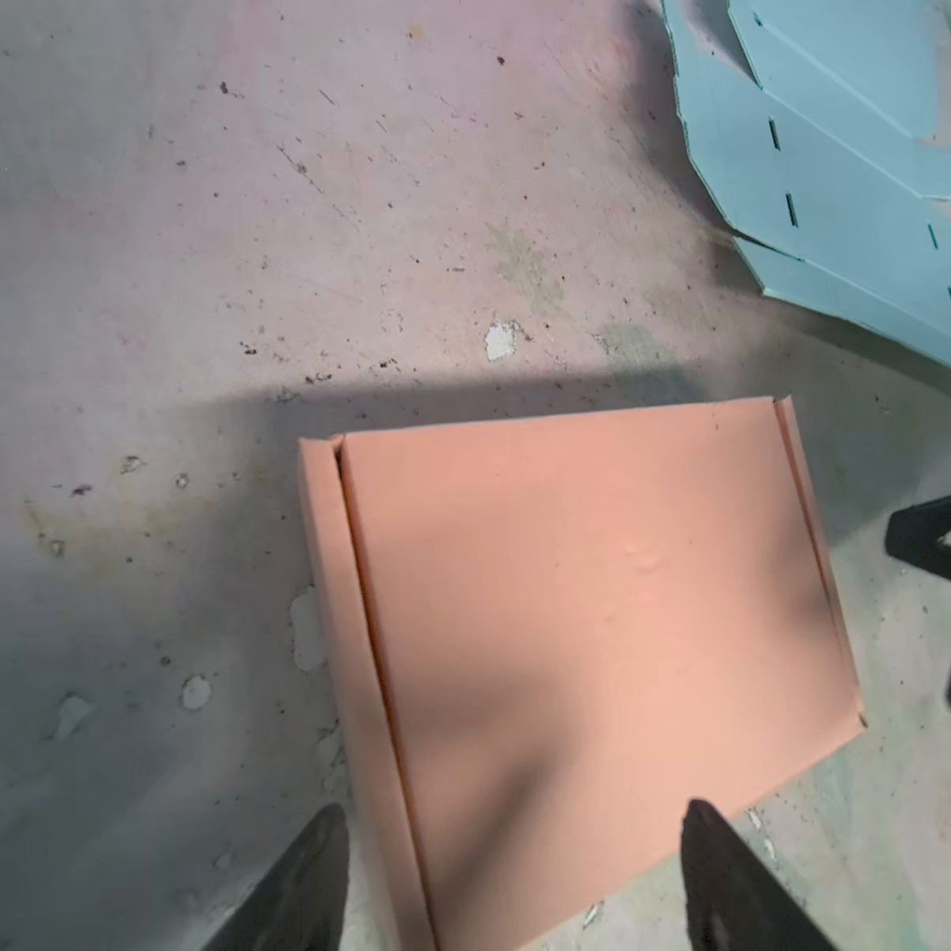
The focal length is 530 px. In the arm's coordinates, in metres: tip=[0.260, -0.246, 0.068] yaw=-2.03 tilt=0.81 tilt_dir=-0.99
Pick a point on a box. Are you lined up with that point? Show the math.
Box: at (582, 616)
Going straight down, the gripper lands at: (469, 805)
Offset right in the image ≈ 0.030 m
Offset up in the image ≈ 0.035 m
Image right, in the arm's axes = (cos(yaw), sin(yaw)) = (cos(-2.03), sin(-2.03)) = (-0.443, -0.896)
Image up, in the arm's axes = (-sin(yaw), cos(yaw)) = (0.896, -0.443)
Move = offset right · image right + offset up · image up = 0.030 · (-0.443, -0.896) + 0.035 · (0.896, -0.443) = (0.018, -0.042) m
Goal = tip + move = (0.260, -0.246) + (0.018, -0.042) = (0.278, -0.288) m
Length of the move = √(0.018² + (-0.042)²) = 0.046 m
Lined up (within 0.02 m)? 0.046 ≥ 0.02, so no
